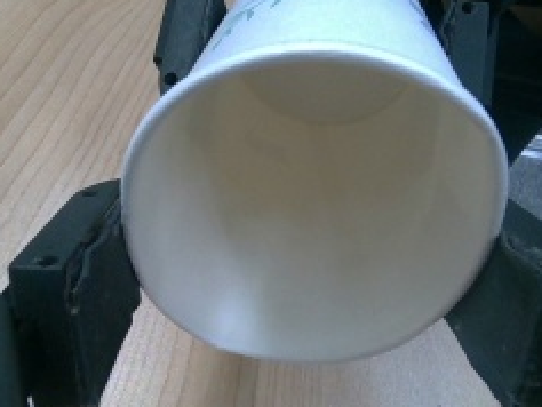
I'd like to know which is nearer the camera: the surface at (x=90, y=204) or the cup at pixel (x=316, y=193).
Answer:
surface at (x=90, y=204)
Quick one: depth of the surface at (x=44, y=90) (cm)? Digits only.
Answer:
23.9
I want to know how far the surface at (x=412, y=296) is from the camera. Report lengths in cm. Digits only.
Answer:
9.4
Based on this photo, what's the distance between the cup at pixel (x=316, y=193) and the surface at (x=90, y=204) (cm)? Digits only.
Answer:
5.4
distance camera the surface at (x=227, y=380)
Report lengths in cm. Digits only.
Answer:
15.6
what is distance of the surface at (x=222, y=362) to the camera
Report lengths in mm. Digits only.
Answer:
161
